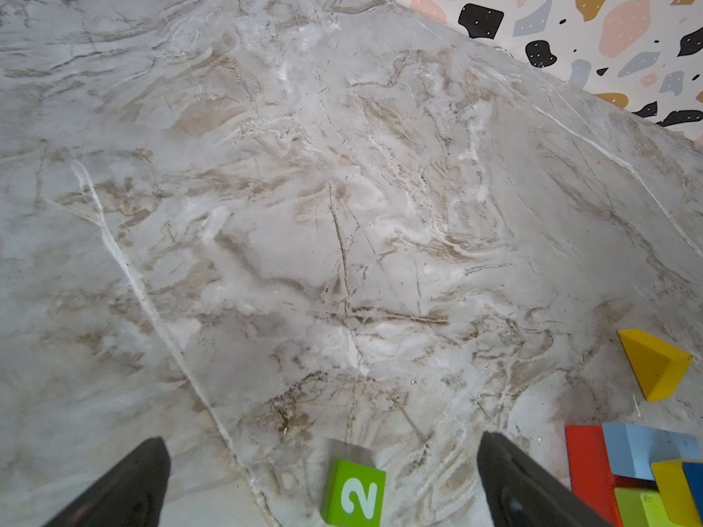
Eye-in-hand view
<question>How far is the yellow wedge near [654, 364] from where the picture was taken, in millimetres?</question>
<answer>It's about 281 millimetres away.</answer>
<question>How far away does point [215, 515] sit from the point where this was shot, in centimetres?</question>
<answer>Close to 15.6 centimetres.</answer>
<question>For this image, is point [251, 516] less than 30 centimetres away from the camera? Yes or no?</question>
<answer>yes</answer>
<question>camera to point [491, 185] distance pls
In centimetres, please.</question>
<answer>33.1 centimetres.</answer>
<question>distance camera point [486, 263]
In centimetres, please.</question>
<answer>Approximately 28.8 centimetres.</answer>
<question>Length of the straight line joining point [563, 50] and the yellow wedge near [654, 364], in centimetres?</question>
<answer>My estimate is 40.3 centimetres.</answer>
